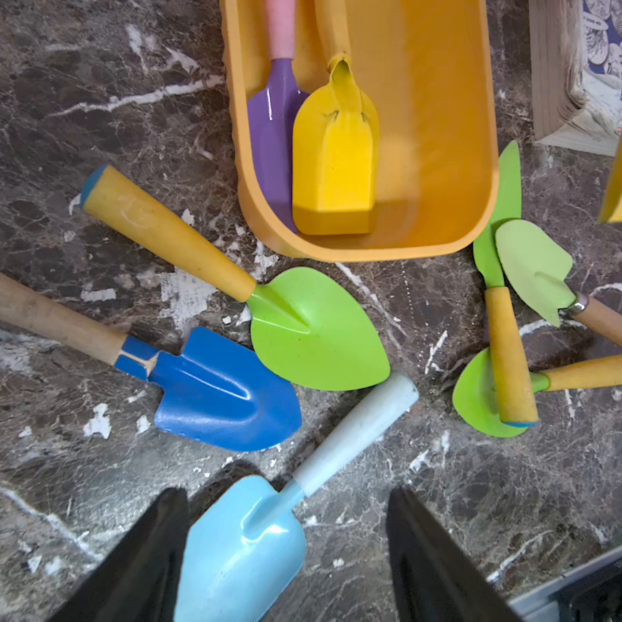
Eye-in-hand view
### If this photo were flipped horizontally, left to right, would the blue shovel at <230, 405> be on the left or right side of the yellow shovel at <337, 135>?
Options: right | left
right

### Which has less clearance from the photo's bottom edge, the yellow shovel at <337, 135> or the blue shovel at <230, 405>?
Options: the yellow shovel | the blue shovel
the blue shovel

### If tape were laid horizontally from the left edge of the picture, which would it reach using less tape, the yellow shovel at <337, 135> or the blue shovel at <230, 405>?
Options: the blue shovel | the yellow shovel
the blue shovel

